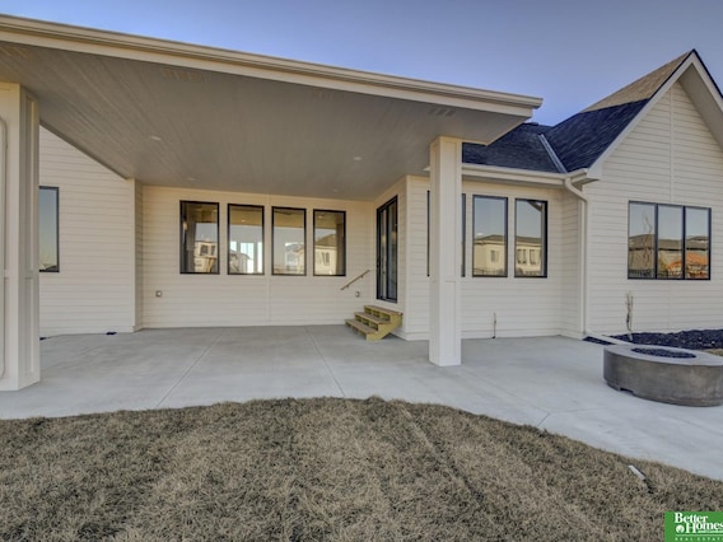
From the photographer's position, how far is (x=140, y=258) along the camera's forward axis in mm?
8296

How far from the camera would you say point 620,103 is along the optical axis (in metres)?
8.23

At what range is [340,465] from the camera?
2450mm

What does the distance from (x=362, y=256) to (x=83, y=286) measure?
5993 mm

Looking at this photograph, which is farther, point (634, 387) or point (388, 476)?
point (634, 387)

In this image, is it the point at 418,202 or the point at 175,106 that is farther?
the point at 418,202

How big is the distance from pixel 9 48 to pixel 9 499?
146 inches

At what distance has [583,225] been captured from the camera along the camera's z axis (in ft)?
23.7

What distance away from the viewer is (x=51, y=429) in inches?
118

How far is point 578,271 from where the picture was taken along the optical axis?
7323 millimetres

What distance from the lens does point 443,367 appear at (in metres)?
5.07

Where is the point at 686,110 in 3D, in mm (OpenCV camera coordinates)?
(7111, -3519, 7834)

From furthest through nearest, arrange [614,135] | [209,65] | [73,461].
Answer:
1. [614,135]
2. [209,65]
3. [73,461]

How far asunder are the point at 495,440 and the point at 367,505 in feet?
4.06

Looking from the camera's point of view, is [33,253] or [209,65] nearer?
[209,65]

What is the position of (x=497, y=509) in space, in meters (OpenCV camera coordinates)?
(0.73, 1.28, 1.97)

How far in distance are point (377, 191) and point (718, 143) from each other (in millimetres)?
7723

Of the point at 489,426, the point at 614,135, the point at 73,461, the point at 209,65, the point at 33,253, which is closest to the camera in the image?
the point at 73,461

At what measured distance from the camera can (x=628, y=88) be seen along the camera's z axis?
28.8 ft

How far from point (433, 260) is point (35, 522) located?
4.51 meters

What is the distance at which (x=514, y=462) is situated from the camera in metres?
2.45

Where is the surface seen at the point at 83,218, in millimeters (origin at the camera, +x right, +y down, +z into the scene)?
(-5650, -1079, 7751)

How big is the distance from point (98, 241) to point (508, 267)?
27.9 feet
